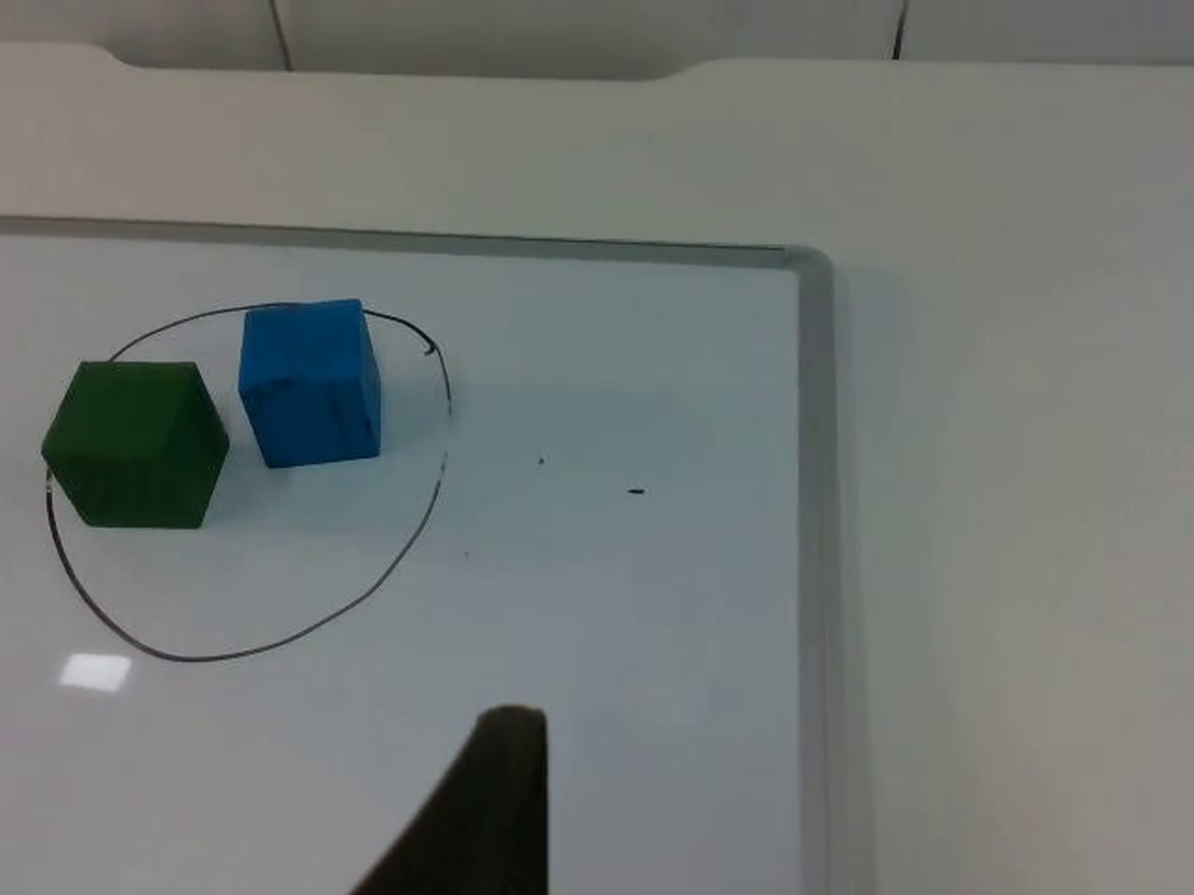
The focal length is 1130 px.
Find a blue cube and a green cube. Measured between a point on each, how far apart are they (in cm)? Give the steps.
Blue cube: at (308, 364), depth: about 45.7 cm
Green cube: at (135, 448), depth: about 44.2 cm
Offset across the image: about 7.1 cm
Depth offset = 45.7 - 44.2 = 1.5 cm
Total distance = sqrt(offset across the image^2 + depth offset^2) = sqrt(7.1^2 + 1.5^2) = 7.3 cm
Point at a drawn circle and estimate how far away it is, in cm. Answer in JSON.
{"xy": [403, 545], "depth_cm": 46.8}
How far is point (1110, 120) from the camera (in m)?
0.652
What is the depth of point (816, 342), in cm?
53.8
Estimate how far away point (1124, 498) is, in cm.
47.5
